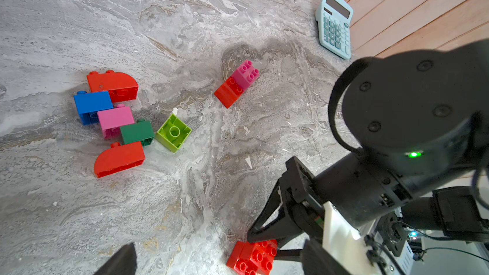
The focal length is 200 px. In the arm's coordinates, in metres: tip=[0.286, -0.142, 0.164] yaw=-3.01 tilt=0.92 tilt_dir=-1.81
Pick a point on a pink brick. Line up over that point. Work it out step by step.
Pink brick: pixel (115, 117)
Going straight down, the gripper lands at: (162, 232)
Error right in the image ≈ -0.066 m
Error up in the image ≈ 0.106 m
Image right, in the arm's axes = (cos(yaw), sin(yaw)) = (cos(-3.01), sin(-3.01)) = (-0.991, -0.131)
Image up, in the arm's axes = (-sin(yaw), cos(yaw)) = (0.131, -0.991)
Move = error right · image right + error up · image up = -0.066 · (-0.991, -0.131) + 0.106 · (0.131, -0.991) = (0.079, -0.096) m
Goal = tip + move = (0.286, -0.142) + (0.079, -0.096) = (0.365, -0.238) m
Length of the move = √(0.079² + (-0.096)²) = 0.124 m
Already lined up (within 0.02 m)? 0.124 ≥ 0.02, so no
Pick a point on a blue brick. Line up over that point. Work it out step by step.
Blue brick: pixel (91, 103)
Going straight down, the gripper lands at: (162, 232)
Error right in the image ≈ -0.088 m
Error up in the image ≈ 0.115 m
Image right, in the arm's axes = (cos(yaw), sin(yaw)) = (cos(-3.01), sin(-3.01)) = (-0.991, -0.131)
Image up, in the arm's axes = (-sin(yaw), cos(yaw)) = (0.131, -0.991)
Move = error right · image right + error up · image up = -0.088 · (-0.991, -0.131) + 0.115 · (0.131, -0.991) = (0.102, -0.102) m
Goal = tip + move = (0.286, -0.142) + (0.102, -0.102) = (0.388, -0.244) m
Length of the move = √(0.102² + (-0.102)²) = 0.144 m
Already lined up (within 0.02 m)? 0.144 ≥ 0.02, so no
